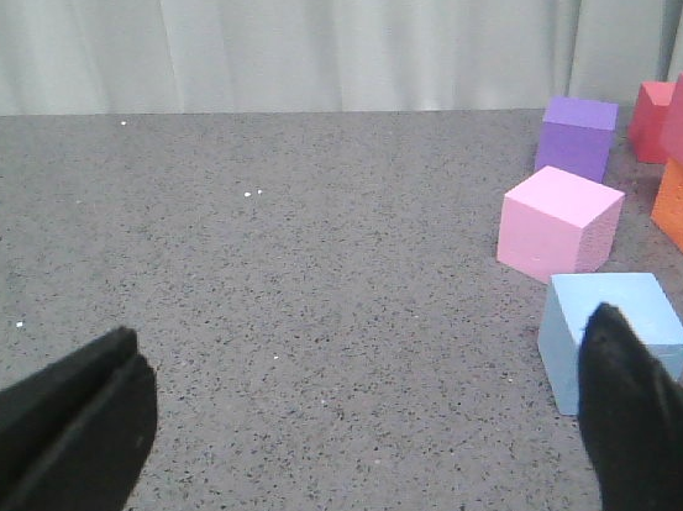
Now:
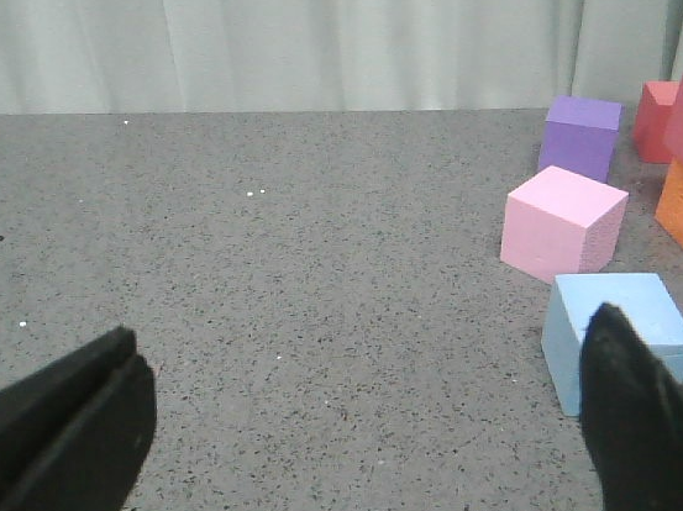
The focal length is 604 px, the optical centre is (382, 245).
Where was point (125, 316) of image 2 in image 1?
[122, 317]
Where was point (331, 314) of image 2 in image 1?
[328, 314]
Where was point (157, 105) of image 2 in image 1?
[155, 106]
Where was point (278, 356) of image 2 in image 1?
[275, 355]
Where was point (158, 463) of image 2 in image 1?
[155, 463]
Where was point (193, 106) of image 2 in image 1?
[190, 107]
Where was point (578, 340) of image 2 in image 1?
[574, 339]
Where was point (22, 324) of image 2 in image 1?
[19, 324]
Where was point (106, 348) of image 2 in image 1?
on the gripper
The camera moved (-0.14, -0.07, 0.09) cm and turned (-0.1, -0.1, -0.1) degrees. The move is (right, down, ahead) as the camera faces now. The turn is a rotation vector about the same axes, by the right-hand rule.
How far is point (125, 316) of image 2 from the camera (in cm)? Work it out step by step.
Match in image 1: (122, 317)
Lens distortion: small
Without the rotation = (122, 317) rotated by (0.1, 0.1, 0.1) degrees = (123, 315)
Parallax in x = 123 - 125 = -2 px, too small to triangulate
Estimated depth: about 42.1 cm
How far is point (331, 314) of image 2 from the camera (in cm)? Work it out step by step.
Match in image 1: (328, 314)
Lens distortion: small
Without the rotation = (328, 314) rotated by (0.1, 0.1, 0.1) degrees = (329, 313)
Parallax in x = 329 - 331 = -2 px, too small to triangulate
Estimated depth: about 42.1 cm
